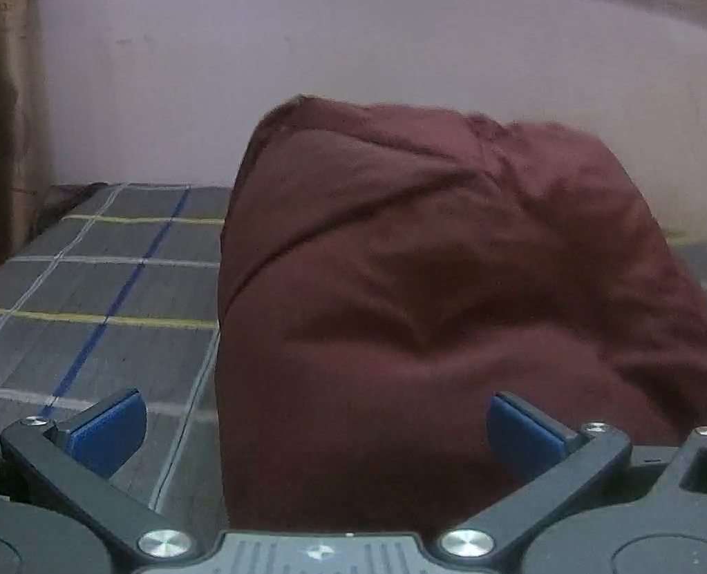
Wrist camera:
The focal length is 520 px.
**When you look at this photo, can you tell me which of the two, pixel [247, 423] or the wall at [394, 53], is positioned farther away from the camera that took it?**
wall at [394, 53]

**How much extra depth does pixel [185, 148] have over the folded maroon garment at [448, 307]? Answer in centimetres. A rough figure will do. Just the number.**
50

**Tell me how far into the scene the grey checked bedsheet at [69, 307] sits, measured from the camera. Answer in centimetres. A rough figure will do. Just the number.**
45

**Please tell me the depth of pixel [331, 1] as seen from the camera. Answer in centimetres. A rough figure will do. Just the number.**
61

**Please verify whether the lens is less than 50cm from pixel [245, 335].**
Yes.

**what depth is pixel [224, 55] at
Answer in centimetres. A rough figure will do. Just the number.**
66

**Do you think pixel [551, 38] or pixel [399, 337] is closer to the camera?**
pixel [399, 337]

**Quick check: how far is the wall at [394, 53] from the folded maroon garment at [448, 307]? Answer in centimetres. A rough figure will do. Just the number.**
54

